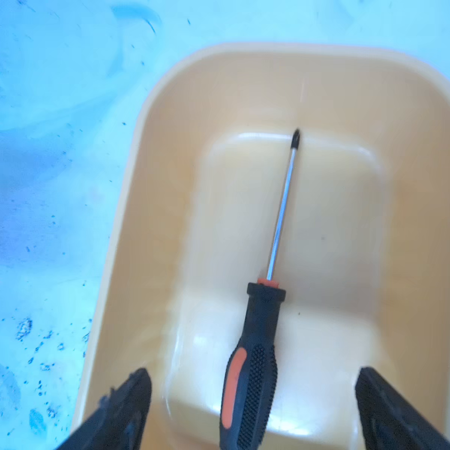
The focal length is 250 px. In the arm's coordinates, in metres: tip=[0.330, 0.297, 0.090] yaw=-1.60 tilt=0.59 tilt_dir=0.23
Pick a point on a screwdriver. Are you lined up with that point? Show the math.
Screwdriver: pixel (260, 331)
Spot straight below the gripper: (271, 329)
Gap right in the picture ≈ -0.007 m
Gap up in the picture ≈ 0.000 m
Picture right, in the arm's axes = (cos(yaw), sin(yaw)) = (cos(-1.60), sin(-1.60)) = (-0.029, -1.000)
Picture up, in the arm's axes = (-sin(yaw), cos(yaw)) = (1.000, -0.029)
Move = gap right · picture right + gap up · picture up = -0.007 · (-0.029, -1.000) + 0.000 · (1.000, -0.029) = (0.000, 0.007) m
Goal = tip + move = (0.330, 0.297) + (0.000, 0.007) = (0.330, 0.304) m
Length of the move = √(0.000² + 0.007²) = 0.007 m
Lined up (within 0.02 m)? 0.007 < 0.02, so yes
